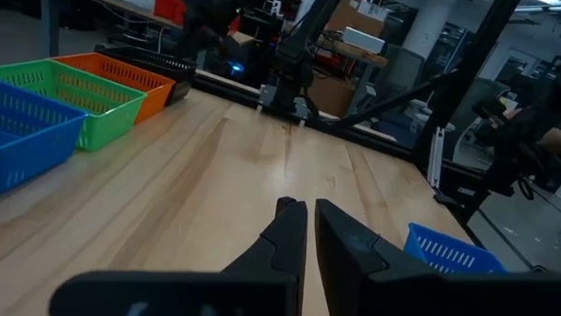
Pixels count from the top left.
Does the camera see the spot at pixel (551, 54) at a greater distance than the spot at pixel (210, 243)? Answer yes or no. Yes.
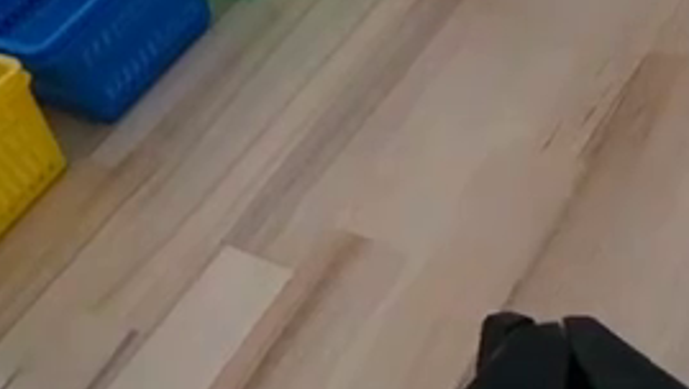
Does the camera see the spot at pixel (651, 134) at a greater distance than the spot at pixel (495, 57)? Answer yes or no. No.
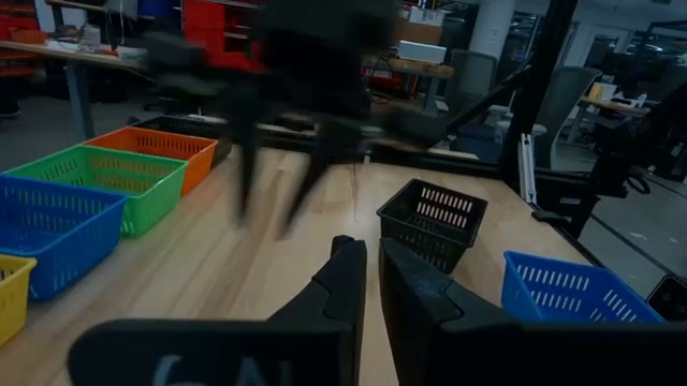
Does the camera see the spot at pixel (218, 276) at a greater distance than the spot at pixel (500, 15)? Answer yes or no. No.
